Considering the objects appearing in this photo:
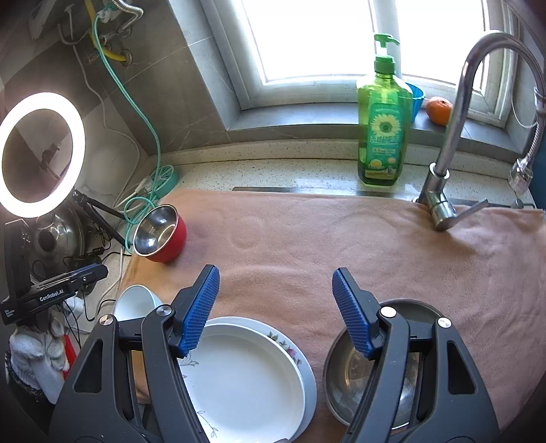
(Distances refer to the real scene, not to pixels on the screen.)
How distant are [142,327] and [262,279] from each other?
0.237 meters

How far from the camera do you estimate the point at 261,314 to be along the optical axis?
0.267 metres

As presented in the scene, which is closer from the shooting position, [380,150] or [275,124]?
[380,150]

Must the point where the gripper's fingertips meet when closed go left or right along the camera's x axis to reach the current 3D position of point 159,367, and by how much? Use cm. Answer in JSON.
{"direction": "left", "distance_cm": 3.7}

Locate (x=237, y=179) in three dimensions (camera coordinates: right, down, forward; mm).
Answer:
(-87, -86, 492)

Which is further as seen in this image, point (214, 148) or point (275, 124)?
point (214, 148)

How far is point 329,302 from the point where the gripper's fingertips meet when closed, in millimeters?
161

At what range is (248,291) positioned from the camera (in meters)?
0.286

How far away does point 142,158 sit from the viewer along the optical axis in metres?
0.608

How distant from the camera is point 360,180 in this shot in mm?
404

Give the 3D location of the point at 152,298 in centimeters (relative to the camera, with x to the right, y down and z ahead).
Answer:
(-18.4, 12.5, 26.1)

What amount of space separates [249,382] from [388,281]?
226 millimetres

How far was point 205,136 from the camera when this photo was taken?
50.9cm

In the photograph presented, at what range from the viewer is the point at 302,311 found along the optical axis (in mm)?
253

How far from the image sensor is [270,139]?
47.0 centimetres

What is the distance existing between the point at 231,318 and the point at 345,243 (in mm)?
191

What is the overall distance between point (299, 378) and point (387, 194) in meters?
0.346

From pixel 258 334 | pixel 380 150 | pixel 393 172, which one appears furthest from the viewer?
pixel 393 172

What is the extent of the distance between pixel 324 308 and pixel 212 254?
0.201m

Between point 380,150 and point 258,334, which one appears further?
point 380,150

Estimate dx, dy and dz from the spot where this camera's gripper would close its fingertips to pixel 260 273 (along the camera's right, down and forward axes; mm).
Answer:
(-21, 47, 167)

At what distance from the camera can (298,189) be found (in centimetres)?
42.5

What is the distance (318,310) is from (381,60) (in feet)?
1.179

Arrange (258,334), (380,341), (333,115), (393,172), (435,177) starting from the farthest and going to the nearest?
(333,115), (393,172), (435,177), (258,334), (380,341)

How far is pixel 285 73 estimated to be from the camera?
45.6cm

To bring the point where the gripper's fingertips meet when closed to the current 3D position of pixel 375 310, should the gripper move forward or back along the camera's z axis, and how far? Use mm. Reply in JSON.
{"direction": "back", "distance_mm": 55}

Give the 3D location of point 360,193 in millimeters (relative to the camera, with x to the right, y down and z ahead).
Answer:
(168, -43, 384)
